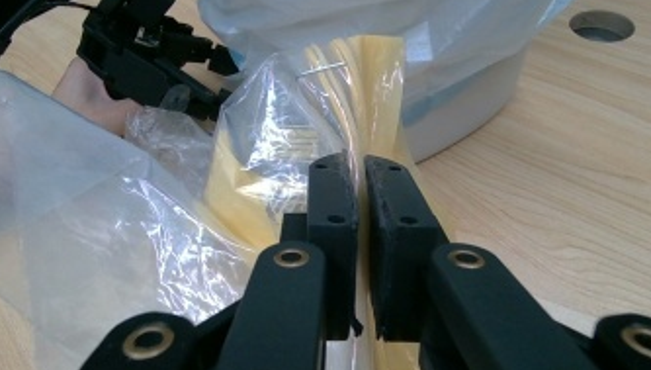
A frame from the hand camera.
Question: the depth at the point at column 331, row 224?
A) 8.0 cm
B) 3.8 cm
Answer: A

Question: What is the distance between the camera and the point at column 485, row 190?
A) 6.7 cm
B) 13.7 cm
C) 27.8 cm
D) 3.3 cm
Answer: C

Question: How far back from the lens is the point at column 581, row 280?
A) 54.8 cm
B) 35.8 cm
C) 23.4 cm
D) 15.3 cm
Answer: C

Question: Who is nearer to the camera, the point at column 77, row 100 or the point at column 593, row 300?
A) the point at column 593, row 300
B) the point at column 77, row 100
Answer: A

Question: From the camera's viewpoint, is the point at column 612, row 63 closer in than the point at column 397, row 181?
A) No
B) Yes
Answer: A

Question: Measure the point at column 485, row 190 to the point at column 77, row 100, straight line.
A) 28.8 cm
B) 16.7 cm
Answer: A

